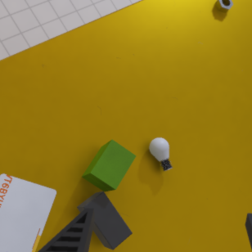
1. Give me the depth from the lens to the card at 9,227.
340 millimeters
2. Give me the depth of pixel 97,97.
391 millimeters
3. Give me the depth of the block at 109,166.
333 millimeters
